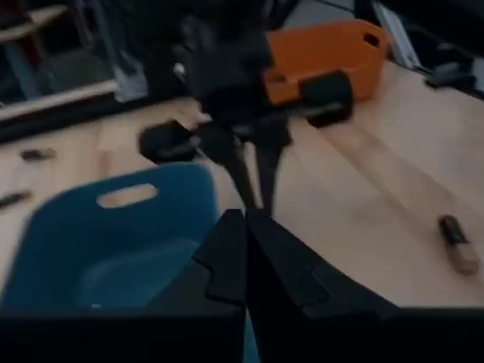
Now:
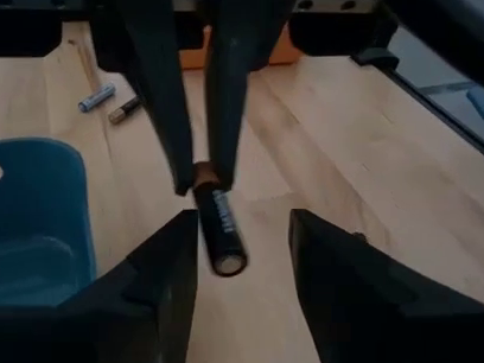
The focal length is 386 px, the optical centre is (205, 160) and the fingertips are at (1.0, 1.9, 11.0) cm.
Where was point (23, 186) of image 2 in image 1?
[172, 200]
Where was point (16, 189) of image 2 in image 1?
[167, 202]
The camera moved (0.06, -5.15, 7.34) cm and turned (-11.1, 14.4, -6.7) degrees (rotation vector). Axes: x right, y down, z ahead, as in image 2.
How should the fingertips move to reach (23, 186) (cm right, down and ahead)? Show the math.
In image 1: (172, 200)
Lens distortion: small
With the camera's turn undone = (172, 200) rotated by (11.1, -14.4, 6.7) degrees = (70, 115)
Disparity in y = 115 - 186 = -71 px
Pixels from centre = 115 - 160 = -45 px
Depth = (focal length · move down - pixels from centre · move ahead) / disparity = (386 · (-5.15) - (-45) · 7.34) / (-71) = (-1987.9 - (-330.3)) / (-71) = -1657.6 / (-71) = 23.3 cm
Right of the camera ≈ -11.2 cm
Down from the camera ≈ 1.6 cm
Offset = (right, down, depth) - fingertips = (-11.2, 1.6, 23.3) - (1.0, 1.9, 11.0) = (-12.2, -0.3, 12.3) cm
Would the fingertips close on that exact spot? no
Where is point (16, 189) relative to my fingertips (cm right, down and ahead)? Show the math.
In image 1: (167, 202)
Lens distortion: small
With the camera's turn undone = (167, 202) rotated by (11.1, -14.4, 6.7) degrees = (64, 116)
Disparity in y = 116 - 189 = -73 px
Pixels from centre = 116 - 160 = -44 px
Depth = (focal length · move down - pixels from centre · move ahead) / disparity = (386 · (-5.15) - (-44) · 7.34) / (-73) = (-1987.9 - (-322.96)) / (-73) = -1664.94 / (-73) = 22.8 cm
Right of the camera = (x - centre x) · depth / focal length = (16 - 205) · 22.8 / 386 = -11.2 cm
Down from the camera = (y - centre y) · depth / focal length = (189 - 160) · 22.8 / 386 = 1.7 cm
Offset = (right, down, depth) - fingertips = (-11.2, 1.7, 22.8) - (1.0, 1.9, 11.0) = (-12.2, -0.2, 11.8) cm
Would the fingertips close on that exact spot? no
